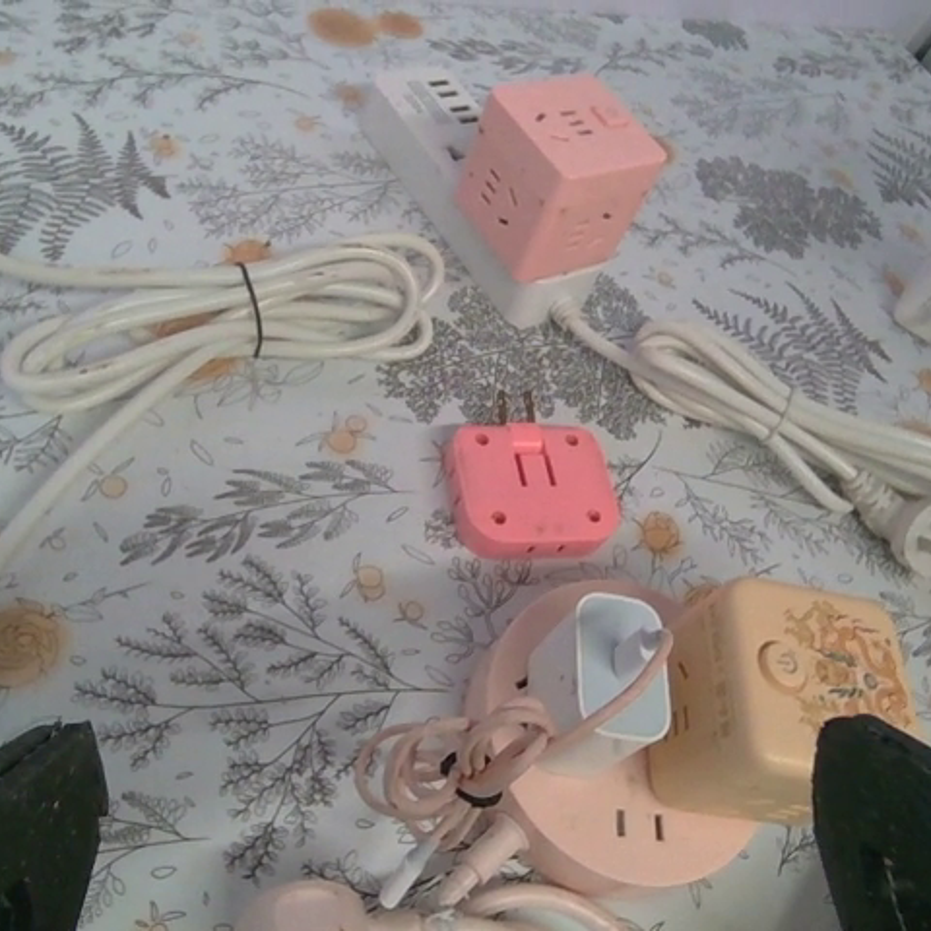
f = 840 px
Quick check: is the end effector to the left of the pink plug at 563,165?
[A] Yes
[B] No
A
Which way, left or right, should the pink plug be dragged across the image to reach the tan cube at 786,660?
[A] left
[B] right
B
in the picture, is the pink plug down or up relative to the tan cube at 786,660?
[A] up
[B] down
A
